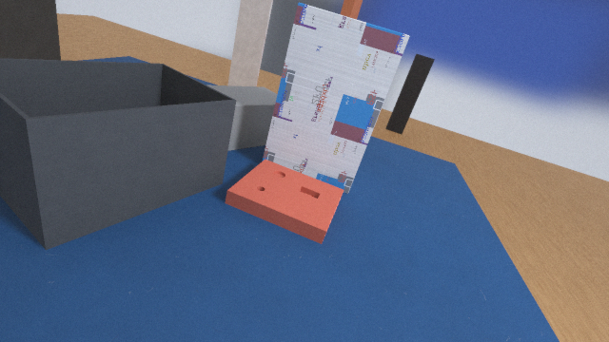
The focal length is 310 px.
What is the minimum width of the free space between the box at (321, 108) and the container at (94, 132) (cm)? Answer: 7.2
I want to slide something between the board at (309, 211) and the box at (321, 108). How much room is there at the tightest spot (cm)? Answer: 0.7
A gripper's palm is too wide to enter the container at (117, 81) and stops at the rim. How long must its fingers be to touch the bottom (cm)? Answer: 9.5
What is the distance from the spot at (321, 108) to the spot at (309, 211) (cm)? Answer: 12.4
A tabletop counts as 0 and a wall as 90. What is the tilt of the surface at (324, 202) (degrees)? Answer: 1
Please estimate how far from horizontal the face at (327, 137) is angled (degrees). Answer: 90
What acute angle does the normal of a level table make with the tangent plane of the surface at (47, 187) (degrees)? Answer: 0
